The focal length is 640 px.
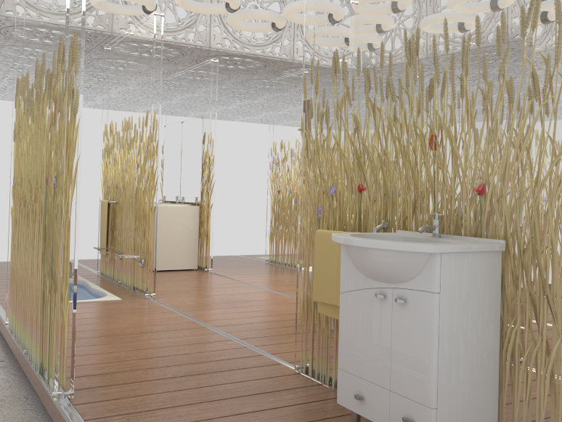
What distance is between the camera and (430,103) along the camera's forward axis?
2638mm

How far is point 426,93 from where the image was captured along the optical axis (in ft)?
8.72

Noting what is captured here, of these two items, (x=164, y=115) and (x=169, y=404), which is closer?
(x=169, y=404)

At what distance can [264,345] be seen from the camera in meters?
4.20

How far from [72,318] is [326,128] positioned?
5.06 ft

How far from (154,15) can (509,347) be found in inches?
182

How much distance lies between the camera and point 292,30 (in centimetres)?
875

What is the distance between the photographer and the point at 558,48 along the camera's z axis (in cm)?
210

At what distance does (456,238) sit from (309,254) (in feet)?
3.65

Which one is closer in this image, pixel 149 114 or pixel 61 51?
pixel 61 51

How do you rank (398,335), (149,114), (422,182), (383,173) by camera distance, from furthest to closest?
(149,114)
(383,173)
(422,182)
(398,335)

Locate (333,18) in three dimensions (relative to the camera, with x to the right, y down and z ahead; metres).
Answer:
(0.27, -0.99, 3.27)

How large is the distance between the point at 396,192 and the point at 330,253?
467mm

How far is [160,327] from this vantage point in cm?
465

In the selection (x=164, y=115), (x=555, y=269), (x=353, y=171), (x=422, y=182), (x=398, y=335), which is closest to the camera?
(x=555, y=269)

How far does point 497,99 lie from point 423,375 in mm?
1022

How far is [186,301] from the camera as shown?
5.78 metres

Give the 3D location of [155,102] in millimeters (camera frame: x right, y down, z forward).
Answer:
(-1157, -1002, 5963)

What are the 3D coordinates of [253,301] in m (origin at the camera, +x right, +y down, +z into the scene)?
(-0.25, 0.82, 5.90)

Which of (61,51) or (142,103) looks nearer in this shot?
(61,51)

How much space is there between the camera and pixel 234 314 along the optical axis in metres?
5.21

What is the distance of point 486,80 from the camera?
2373 millimetres

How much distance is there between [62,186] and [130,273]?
3449 millimetres
